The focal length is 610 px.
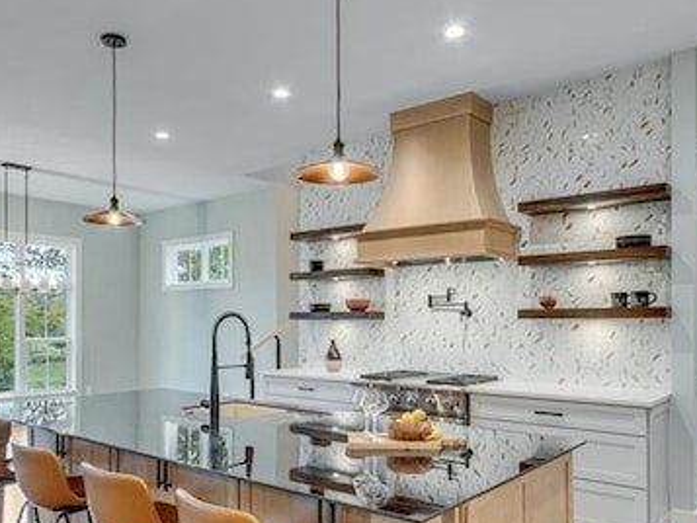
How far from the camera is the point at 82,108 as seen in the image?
473 cm

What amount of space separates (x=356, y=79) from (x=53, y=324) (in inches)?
239

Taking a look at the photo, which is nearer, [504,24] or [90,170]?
[504,24]

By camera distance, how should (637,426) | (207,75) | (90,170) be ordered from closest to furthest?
(637,426) < (207,75) < (90,170)

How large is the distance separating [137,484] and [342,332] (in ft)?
12.4

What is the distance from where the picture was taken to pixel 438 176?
4.55 metres

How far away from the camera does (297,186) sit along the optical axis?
719 centimetres

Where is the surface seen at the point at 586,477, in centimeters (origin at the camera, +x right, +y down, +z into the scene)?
(142, 129, 363)

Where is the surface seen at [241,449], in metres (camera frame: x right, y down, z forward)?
(-0.41, 0.71, 2.24)

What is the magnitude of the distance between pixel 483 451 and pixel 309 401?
3152 millimetres

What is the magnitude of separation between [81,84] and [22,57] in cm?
50

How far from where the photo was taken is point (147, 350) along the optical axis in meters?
8.93

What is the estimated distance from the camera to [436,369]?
196 inches

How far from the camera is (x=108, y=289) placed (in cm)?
877

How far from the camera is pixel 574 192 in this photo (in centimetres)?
440

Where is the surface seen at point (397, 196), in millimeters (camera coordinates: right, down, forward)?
(366, -486, 4743)

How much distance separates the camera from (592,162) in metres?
4.35

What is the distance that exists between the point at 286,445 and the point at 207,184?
5.53 meters

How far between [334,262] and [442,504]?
14.3 ft

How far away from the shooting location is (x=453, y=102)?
4578 millimetres

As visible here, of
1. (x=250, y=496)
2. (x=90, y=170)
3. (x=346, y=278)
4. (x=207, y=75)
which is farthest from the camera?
(x=90, y=170)

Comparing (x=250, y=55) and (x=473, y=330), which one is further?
(x=473, y=330)
